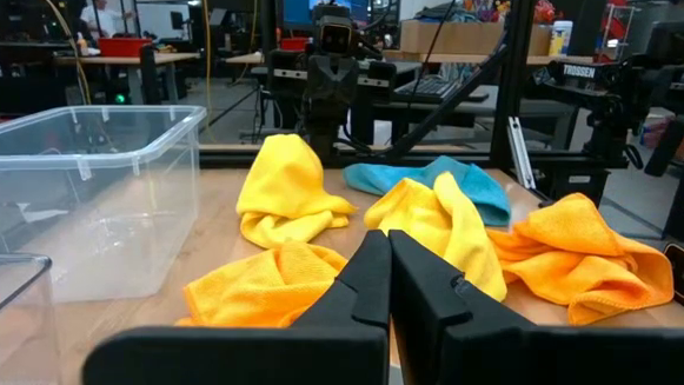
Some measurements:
Which is closer: the surface at (176, 371), the surface at (241, 24)? Reply in plain English. -> Pretty sure it's the surface at (176, 371).
Which one is deeper in the image, the surface at (407, 66) or the surface at (164, 115)? Reply in plain English. -> The surface at (407, 66) is the more distant one.
If you measured straight from the surface at (490, 170) to the surface at (407, 66) with a ruler, what would you get? Reply in plain English. -> About 826 mm.
